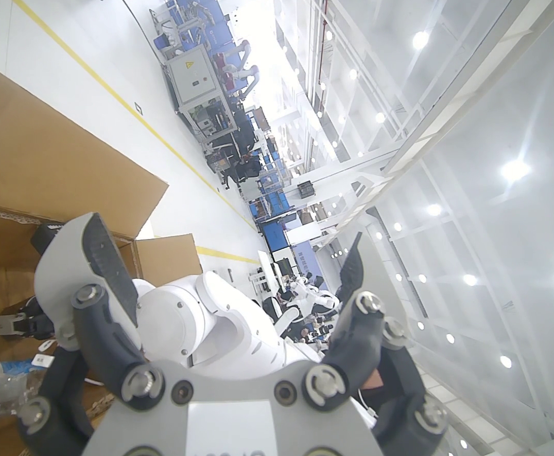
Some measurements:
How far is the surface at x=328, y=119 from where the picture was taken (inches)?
323.7 in from the camera.
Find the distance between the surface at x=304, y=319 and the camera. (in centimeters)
338.6 cm, roughly.
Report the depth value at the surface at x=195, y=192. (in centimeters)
About 345.5 cm from the camera.
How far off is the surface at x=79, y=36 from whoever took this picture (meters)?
Estimated at 1.729 m.
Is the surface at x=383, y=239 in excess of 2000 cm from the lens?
no
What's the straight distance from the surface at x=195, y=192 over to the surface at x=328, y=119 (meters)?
roughly 6.338 m
